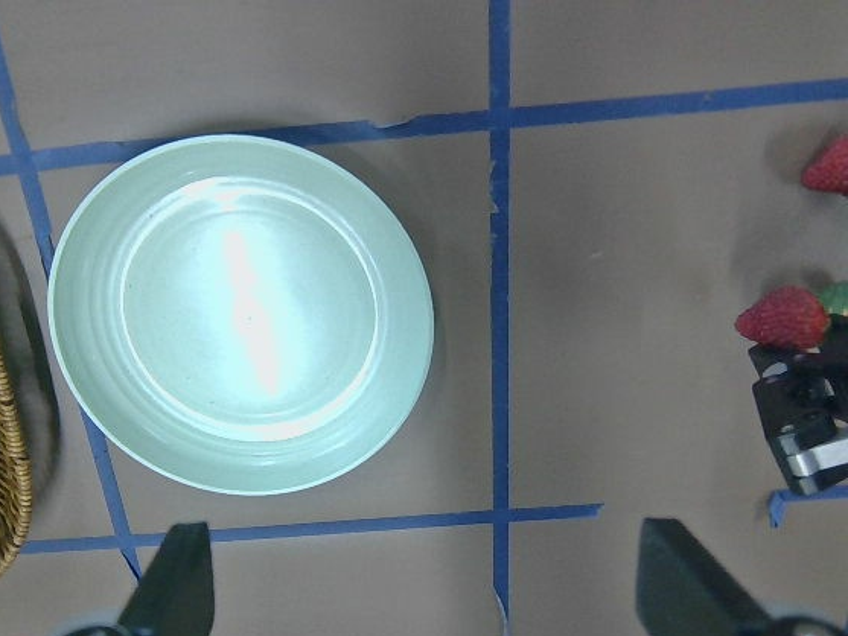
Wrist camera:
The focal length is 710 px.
### To bring the plate at (x=241, y=300) to the strawberry at (x=789, y=318), should the robot move it toward the left or the right side of the image?
A: left
B: right
B

### Considering only up and down in the image, which one takes the gripper toward the strawberry at (x=789, y=318)?
A: up
B: down
A

### Would going 10 centimetres forward leave the gripper's fingertips short of the plate at (x=241, y=300)?
A: Yes
B: No
A

### Based on this camera view, which vertical direction (up or down) moves the gripper toward the plate at (x=241, y=300)?
A: up
B: down
A

